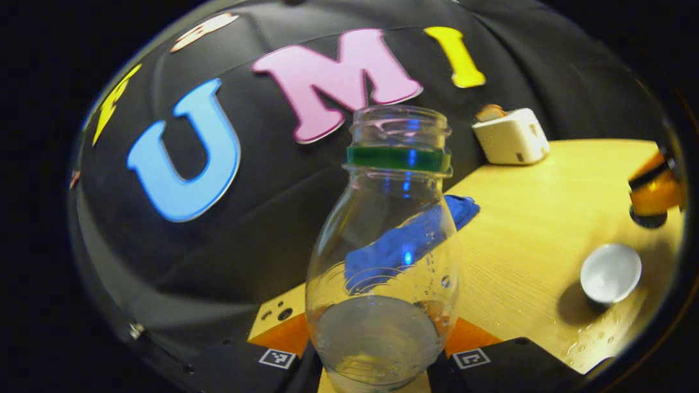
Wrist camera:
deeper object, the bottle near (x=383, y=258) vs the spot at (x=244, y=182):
spot at (x=244, y=182)
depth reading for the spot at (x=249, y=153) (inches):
16.0
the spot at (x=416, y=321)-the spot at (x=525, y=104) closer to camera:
spot at (x=416, y=321)
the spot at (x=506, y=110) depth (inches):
18.6
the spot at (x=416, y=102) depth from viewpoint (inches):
20.7
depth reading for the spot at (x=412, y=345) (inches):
2.2
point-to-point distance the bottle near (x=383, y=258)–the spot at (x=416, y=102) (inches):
23.5
